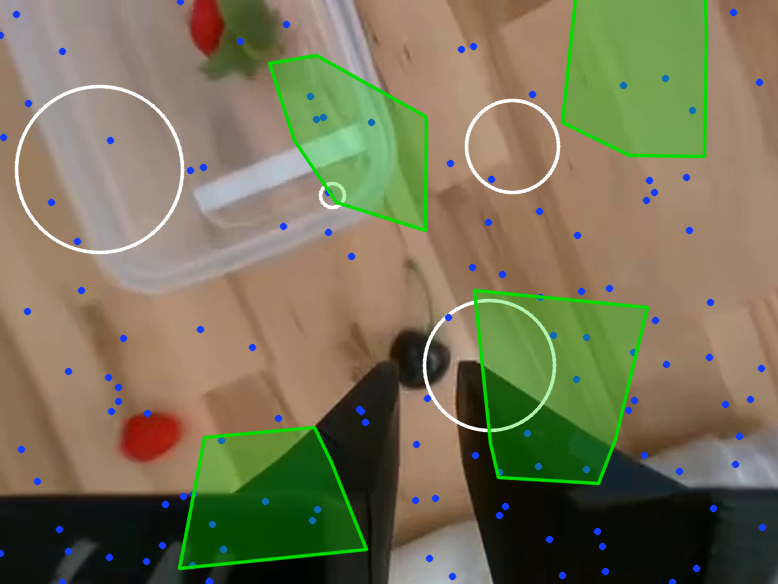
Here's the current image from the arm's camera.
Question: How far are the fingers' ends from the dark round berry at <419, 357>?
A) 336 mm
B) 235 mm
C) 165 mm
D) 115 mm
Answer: D

